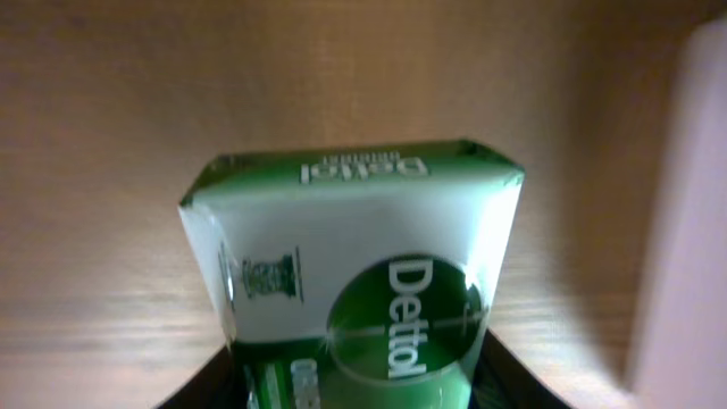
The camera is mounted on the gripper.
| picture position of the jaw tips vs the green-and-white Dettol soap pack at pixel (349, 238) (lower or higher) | lower |
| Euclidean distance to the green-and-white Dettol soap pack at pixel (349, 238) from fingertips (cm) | 5 |
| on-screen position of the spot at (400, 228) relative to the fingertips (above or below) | above |
